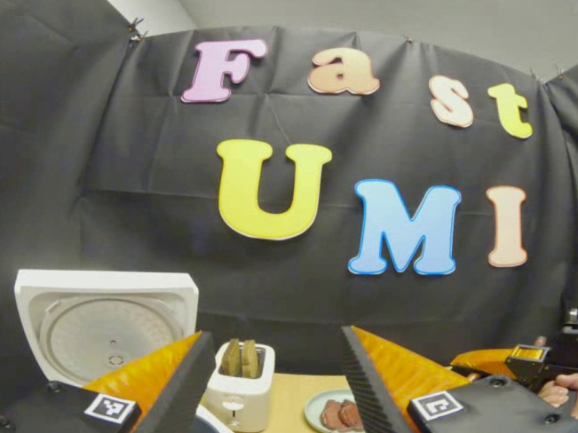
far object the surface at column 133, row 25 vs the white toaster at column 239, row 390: The surface at column 133, row 25
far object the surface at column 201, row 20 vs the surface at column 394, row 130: The surface at column 201, row 20
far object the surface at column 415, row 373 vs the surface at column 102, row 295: The surface at column 102, row 295
